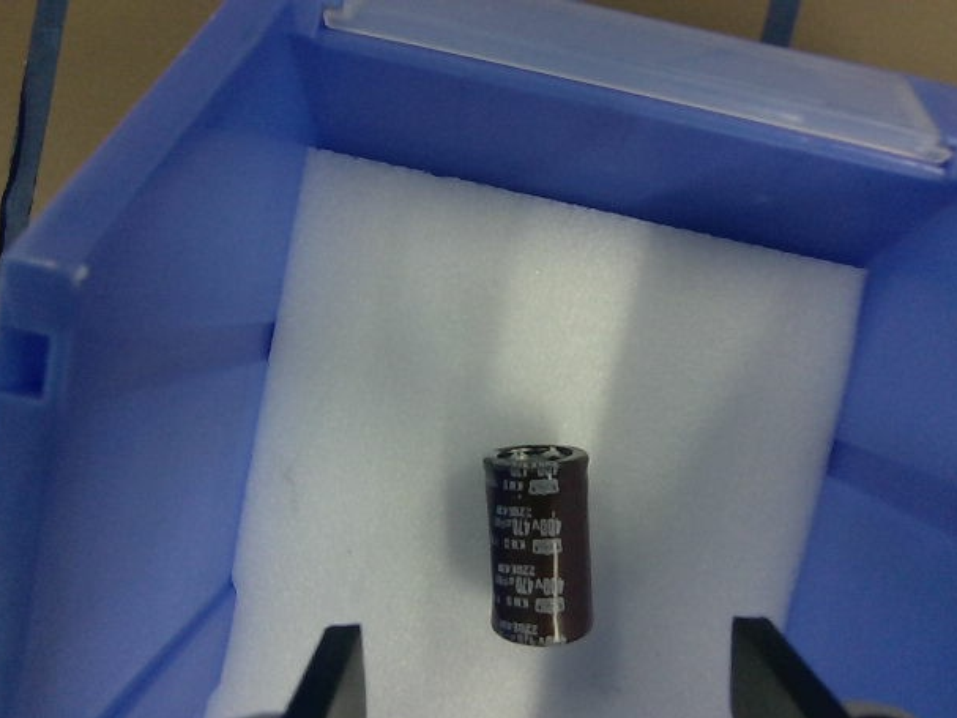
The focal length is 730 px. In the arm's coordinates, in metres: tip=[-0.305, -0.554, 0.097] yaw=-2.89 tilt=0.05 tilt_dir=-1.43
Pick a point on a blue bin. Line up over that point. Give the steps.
Blue bin: pixel (136, 300)
Where the gripper would land: (531, 580)
Error right in the image ~ -0.078 m
Error up in the image ~ 0.076 m
Image right, in the arm's axes = (cos(yaw), sin(yaw)) = (cos(-2.89), sin(-2.89)) = (-0.969, -0.249)
Image up, in the arm's axes = (-sin(yaw), cos(yaw)) = (0.249, -0.969)
Move = error right * image right + error up * image up = -0.078 * (-0.969, -0.249) + 0.076 * (0.249, -0.969) = (0.095, -0.054) m
Goal = tip + move = (-0.305, -0.554) + (0.095, -0.054) = (-0.210, -0.608) m
Length of the move = sqrt(0.095**2 + (-0.054)**2) = 0.109 m
Lined up before the move (within 0.02 m)? 0.109 >= 0.02, so no
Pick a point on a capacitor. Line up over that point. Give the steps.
Capacitor: pixel (536, 482)
Where the gripper would land: (531, 580)
Error right in the image ~ 0.002 m
Error up in the image ~ 0.028 m
Image right, in the arm's axes = (cos(yaw), sin(yaw)) = (cos(-2.89), sin(-2.89)) = (-0.969, -0.249)
Image up, in the arm's axes = (-sin(yaw), cos(yaw)) = (0.249, -0.969)
Move = error right * image right + error up * image up = 0.002 * (-0.969, -0.249) + 0.028 * (0.249, -0.969) = (0.005, -0.028) m
Goal = tip + move = (-0.305, -0.554) + (0.005, -0.028) = (-0.300, -0.582) m
Length of the move = sqrt(0.005**2 + (-0.028)**2) = 0.028 m
Lined up before the move (within 0.02 m)? 0.028 >= 0.02, so no
